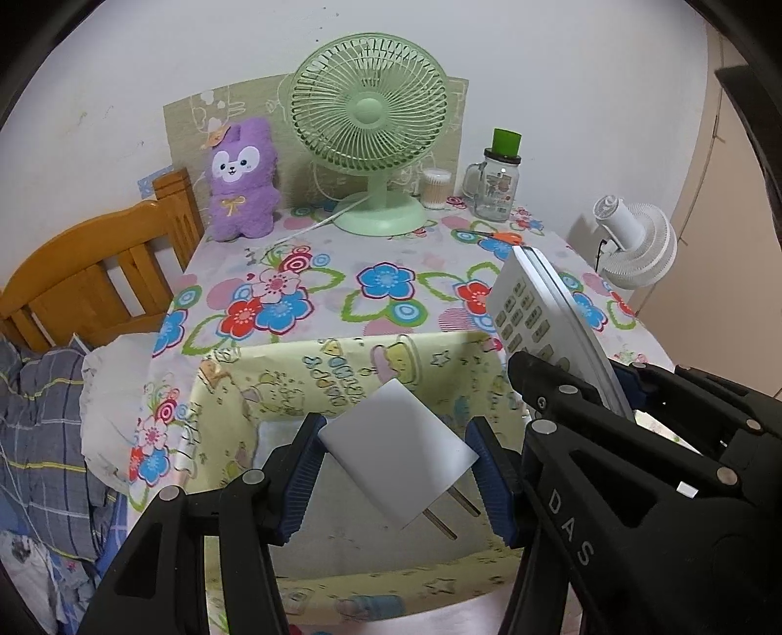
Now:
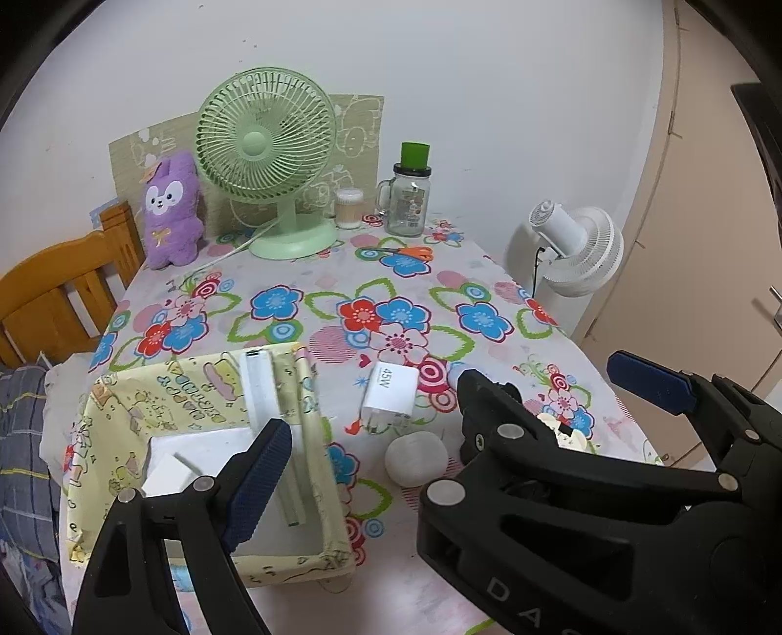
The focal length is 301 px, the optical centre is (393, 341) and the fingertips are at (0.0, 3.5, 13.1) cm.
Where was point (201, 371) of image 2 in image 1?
[367, 354]
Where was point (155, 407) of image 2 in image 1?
[284, 391]
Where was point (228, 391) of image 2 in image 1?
[392, 377]
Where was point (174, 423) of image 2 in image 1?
[302, 409]
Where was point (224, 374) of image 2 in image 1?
[395, 359]
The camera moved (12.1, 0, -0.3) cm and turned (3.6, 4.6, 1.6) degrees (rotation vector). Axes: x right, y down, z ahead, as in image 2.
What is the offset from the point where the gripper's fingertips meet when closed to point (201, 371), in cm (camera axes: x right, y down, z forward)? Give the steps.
Match in image 1: (367, 354)
Lens distortion: too large to triangulate
Depth: about 19.2 cm
Right of the camera: about -14.5 cm
Down from the camera: about 2.3 cm
Offset = (right, down, depth) - fingertips = (-14.5, 2.3, 19.2) - (0.0, 3.5, 13.1) = (-14.5, -1.2, 6.1) cm
Between the fingers? no
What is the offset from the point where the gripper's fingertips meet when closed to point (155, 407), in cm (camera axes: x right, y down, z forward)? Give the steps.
Match in image 1: (284, 391)
Lens distortion: too large to triangulate
Depth: about 19.3 cm
Right of the camera: about -20.4 cm
Down from the camera: about 5.7 cm
Offset = (right, down, depth) - fingertips = (-20.4, 5.7, 19.3) - (0.0, 3.5, 13.1) = (-20.4, 2.2, 6.2) cm
Between the fingers? no
